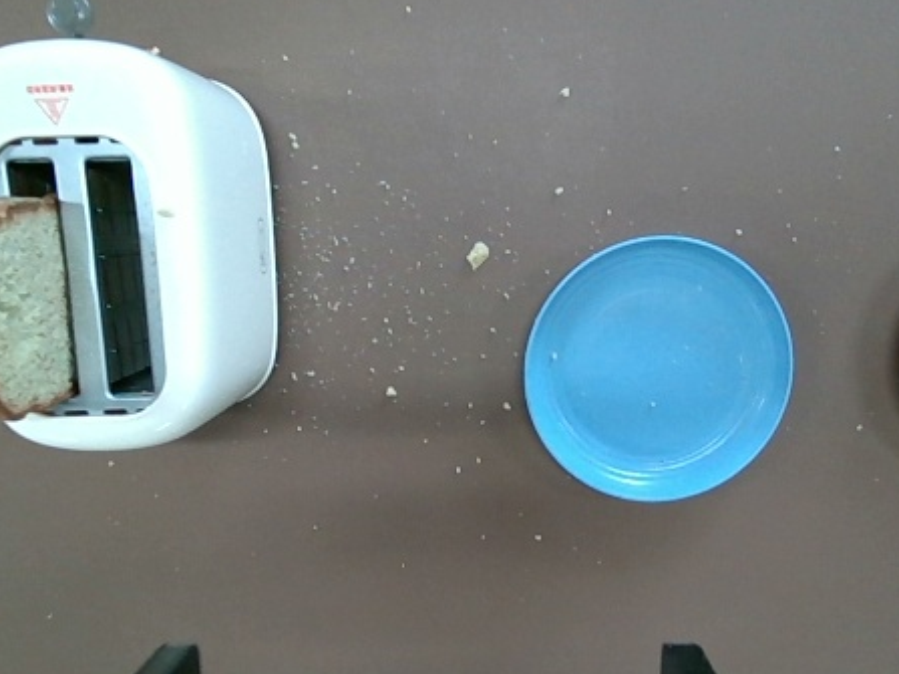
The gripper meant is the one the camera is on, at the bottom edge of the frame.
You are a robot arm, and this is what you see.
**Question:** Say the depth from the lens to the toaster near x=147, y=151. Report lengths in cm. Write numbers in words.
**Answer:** forty-one centimetres

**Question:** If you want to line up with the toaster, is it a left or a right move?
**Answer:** left

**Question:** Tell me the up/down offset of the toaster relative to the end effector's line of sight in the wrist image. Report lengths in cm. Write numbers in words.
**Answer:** fifteen centimetres up

